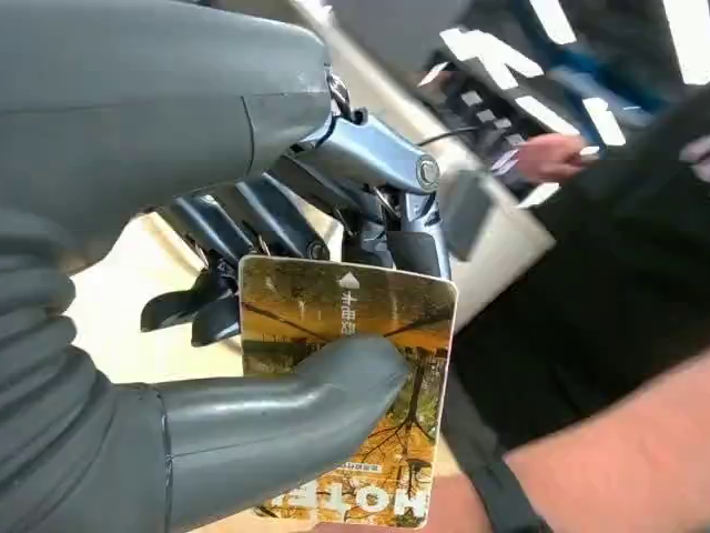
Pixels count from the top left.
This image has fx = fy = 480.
The spot at (556,268) sits 514 mm from the camera.
The direct distance between the spot at (546,273) and the spot at (556,268) works out to 13 mm.
The actual distance between the spot at (548,338) and the spot at (558,318) is close to 24 mm.
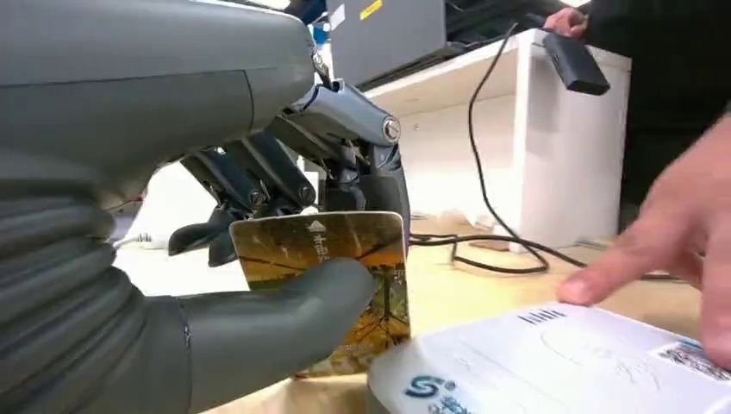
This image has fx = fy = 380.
The spot at (634,189) sits 479 mm from the camera.
The direct distance between the spot at (634,189) and the spot at (697,44) works out to 172 mm.
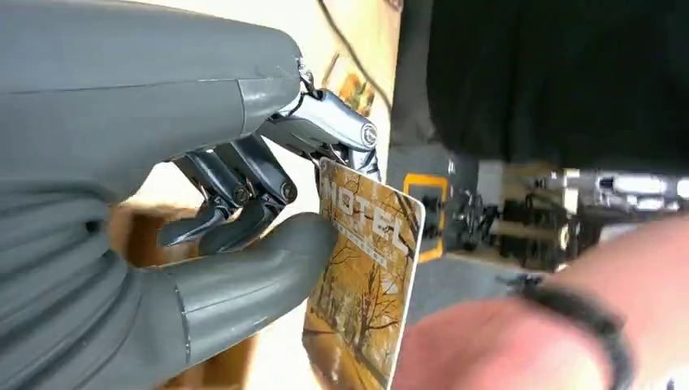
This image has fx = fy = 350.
The spot at (643,28) sits 327 mm from the camera.
The direct distance between the spot at (634,73) and the spot at (643,28) works out to 40 mm.
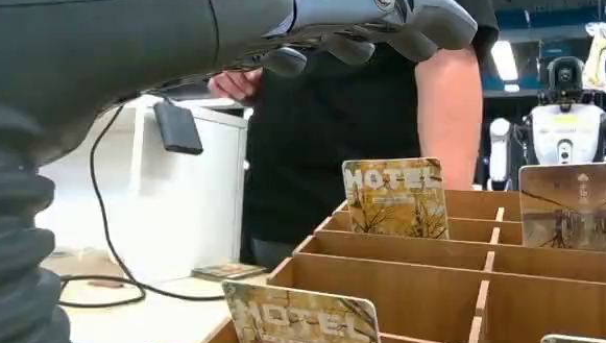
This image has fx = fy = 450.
The spot at (372,201) sits 244 mm from the camera.
The direct distance between the spot at (391,97) and the spot at (243,316) works out to 514 mm.
